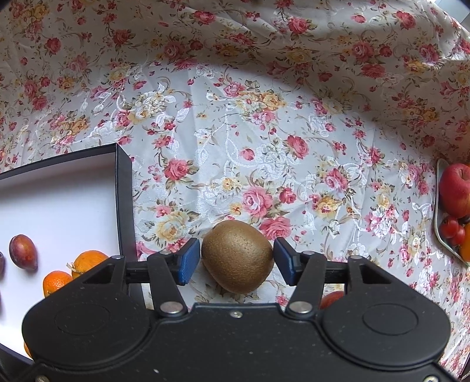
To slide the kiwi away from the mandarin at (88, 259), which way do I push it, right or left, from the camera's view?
Right.

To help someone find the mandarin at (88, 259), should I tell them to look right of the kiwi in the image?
No.

